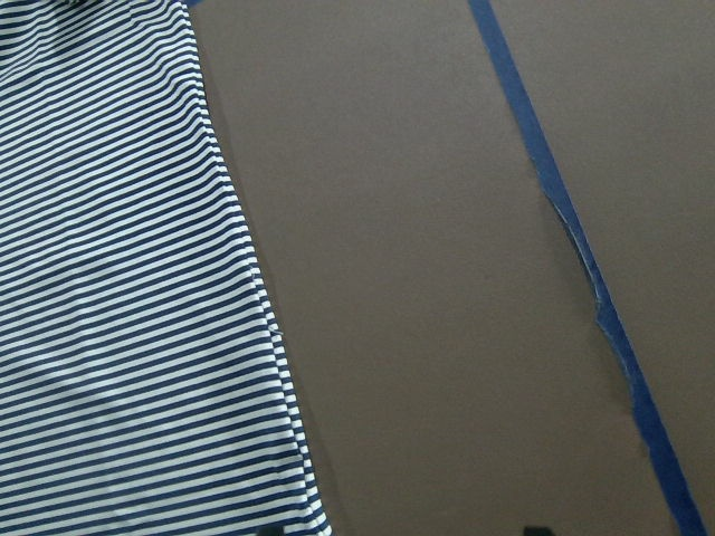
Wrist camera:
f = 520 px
- the spot at pixel (697, 98) camera distance (inches): 9.2
- the spot at pixel (431, 348) depth value (inches): 9.8
- depth to the spot at pixel (282, 226) (inches): 11.0
- depth to the spot at pixel (124, 456) (inches): 11.1
